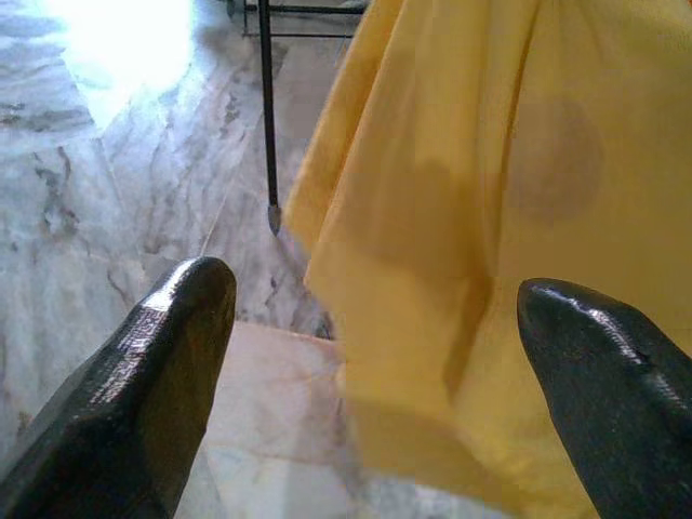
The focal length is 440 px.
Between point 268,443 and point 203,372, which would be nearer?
point 203,372

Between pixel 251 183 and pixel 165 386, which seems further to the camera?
pixel 251 183

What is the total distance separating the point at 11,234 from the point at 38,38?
565 mm

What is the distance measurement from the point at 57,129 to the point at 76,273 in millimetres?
360

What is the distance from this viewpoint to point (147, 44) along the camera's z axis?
1087 millimetres

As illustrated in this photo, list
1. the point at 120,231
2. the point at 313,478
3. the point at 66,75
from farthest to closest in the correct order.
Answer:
the point at 66,75 > the point at 120,231 > the point at 313,478

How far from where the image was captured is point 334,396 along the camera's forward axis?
2.404ft

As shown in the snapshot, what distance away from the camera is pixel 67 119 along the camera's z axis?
0.93 meters

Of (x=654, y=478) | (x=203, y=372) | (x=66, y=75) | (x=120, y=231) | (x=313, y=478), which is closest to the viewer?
(x=654, y=478)

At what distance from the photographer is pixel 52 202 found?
2.698 feet

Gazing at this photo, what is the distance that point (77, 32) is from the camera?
1.07 meters

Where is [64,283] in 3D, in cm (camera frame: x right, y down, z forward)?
(-49.1, 3.9, 74.7)

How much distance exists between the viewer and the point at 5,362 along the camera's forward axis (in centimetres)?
66.8

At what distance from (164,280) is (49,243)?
0.86 meters

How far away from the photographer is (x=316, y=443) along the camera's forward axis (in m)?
0.69

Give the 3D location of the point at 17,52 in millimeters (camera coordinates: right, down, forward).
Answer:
(-765, -483, 999)

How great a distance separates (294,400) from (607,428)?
68.8 cm

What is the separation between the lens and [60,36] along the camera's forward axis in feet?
3.45

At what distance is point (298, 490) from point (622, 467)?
670 millimetres

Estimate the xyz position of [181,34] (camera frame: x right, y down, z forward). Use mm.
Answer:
(-440, -595, 1130)

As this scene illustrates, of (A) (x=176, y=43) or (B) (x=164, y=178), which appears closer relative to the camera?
(B) (x=164, y=178)

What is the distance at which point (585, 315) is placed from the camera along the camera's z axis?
76 millimetres

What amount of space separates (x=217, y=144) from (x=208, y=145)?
0.02m
